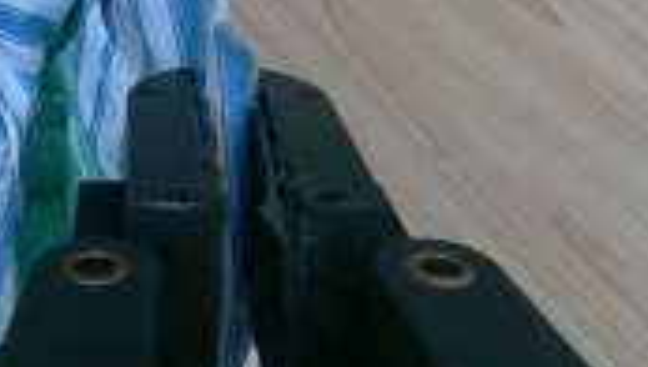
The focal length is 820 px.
The photo places the cloth at pixel (222,88) at a depth of 4 inches.
The photo places pixel (612,335) at a depth of 9 inches.
The photo places pixel (425,200) at a depth of 9 inches.
The photo places pixel (552,207) at a depth of 10 inches.
The photo places pixel (350,278) at a depth of 3 inches.
The photo places pixel (252,312) at a depth of 4 inches.
The nearer to the camera, of pixel (320,162) and pixel (604,320), is pixel (320,162).
The straight-line distance between pixel (350,278) and the cloth at pixel (222,88) is 1 inch.
